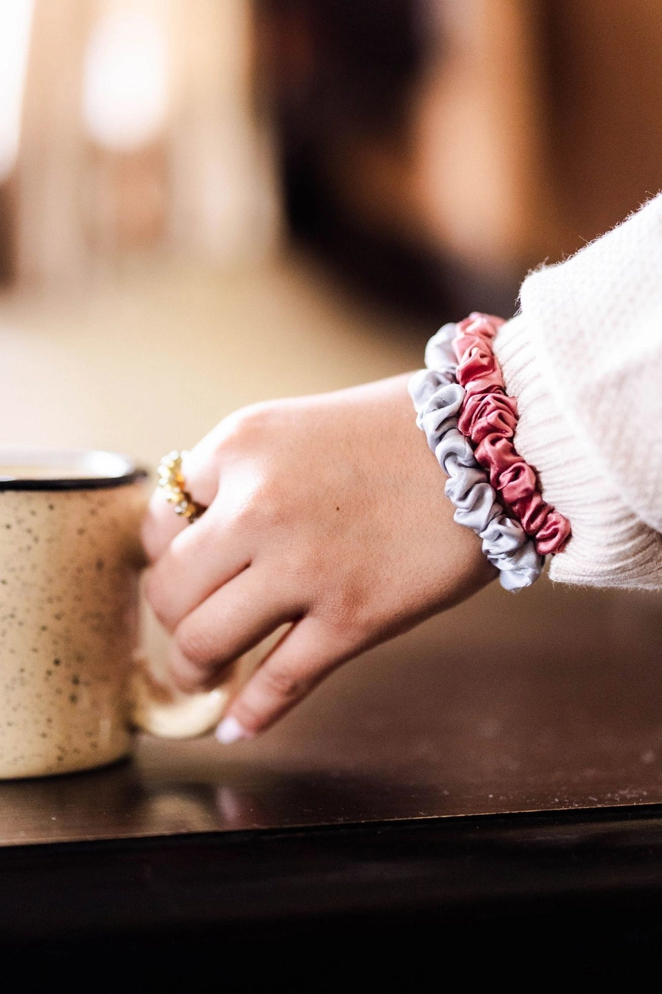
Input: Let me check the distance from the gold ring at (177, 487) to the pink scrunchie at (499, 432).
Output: 9.0 cm
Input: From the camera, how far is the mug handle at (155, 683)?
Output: 39.0 cm
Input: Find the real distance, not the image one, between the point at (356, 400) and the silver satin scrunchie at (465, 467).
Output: 3.9 cm
